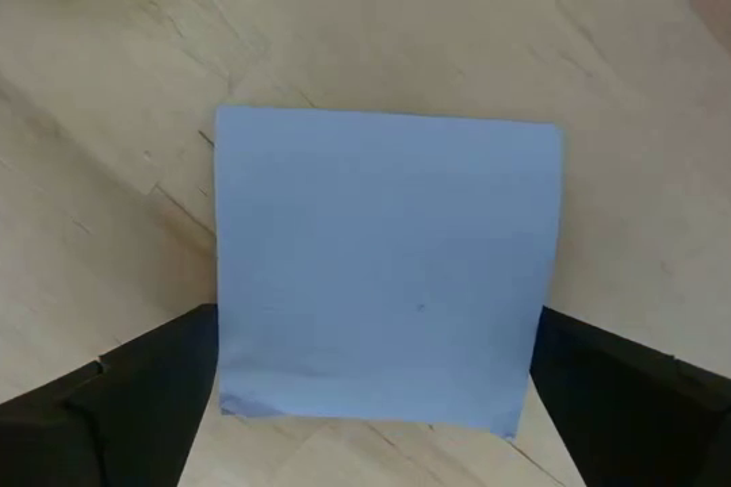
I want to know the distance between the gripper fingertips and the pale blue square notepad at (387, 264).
1.7 centimeters
